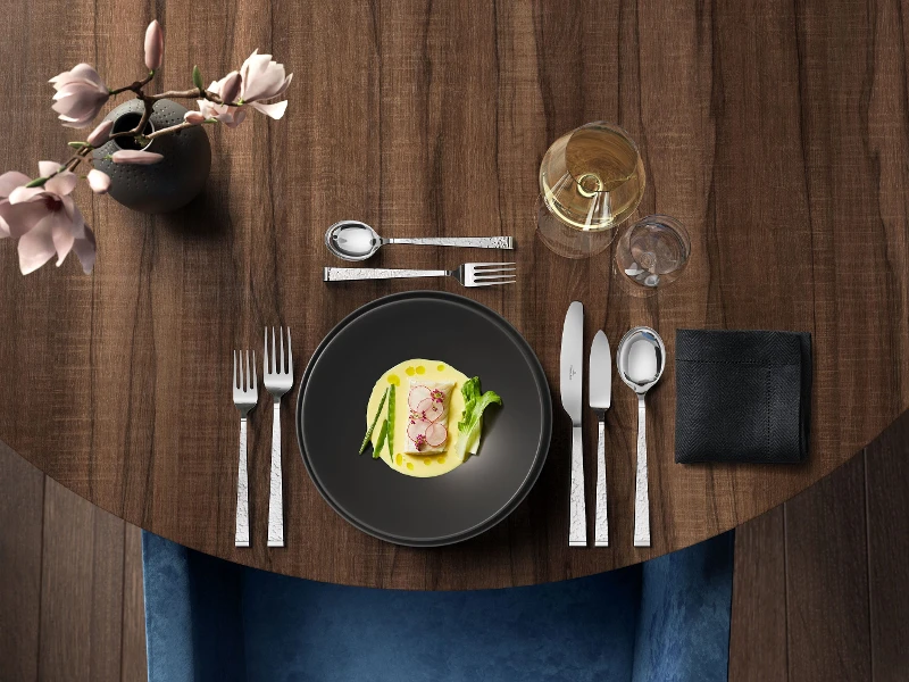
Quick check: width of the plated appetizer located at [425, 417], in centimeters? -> About 13.8 cm across.
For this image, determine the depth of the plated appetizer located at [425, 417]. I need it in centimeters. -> About 122.3 cm from the camera.
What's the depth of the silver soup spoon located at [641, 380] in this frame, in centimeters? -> Looks like 124.0 cm.
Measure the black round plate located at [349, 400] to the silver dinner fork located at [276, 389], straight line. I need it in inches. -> Roughly 2.8 in.
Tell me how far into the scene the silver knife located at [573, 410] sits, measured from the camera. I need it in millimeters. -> It's about 1230 mm away.
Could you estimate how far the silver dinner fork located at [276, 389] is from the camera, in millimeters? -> Close to 1237 mm.
